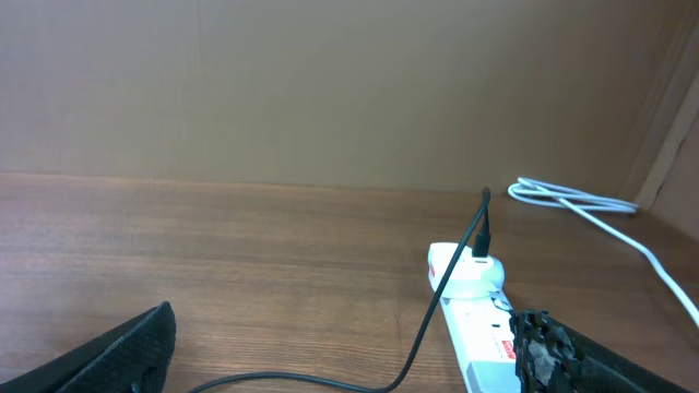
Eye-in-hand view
Judge whether point column 213, row 343 lies more than 0.14 metres away from the camera. Yes or no?
Answer:
Yes.
Say which is more distant from the camera: point column 274, row 154 or point column 552, row 357.
Answer:
point column 274, row 154
Next: point column 143, row 190 or point column 255, row 245, which is closer to the camera?
Answer:
point column 255, row 245
How far off is point column 314, row 87 from whoever took this picture? Measure in m. Number only.
Answer:
0.579
If you stretched a string from point column 213, row 343 straight to point column 227, row 82, how long would it be? Measure in m. Number only.
Answer:
0.414
Tell me how far it is between point column 143, row 190 and point column 255, row 245. Measure in m. Number only.
Answer:
0.267
Give me the depth of point column 227, row 82. Measure in m. Number only.
Answer:
0.574
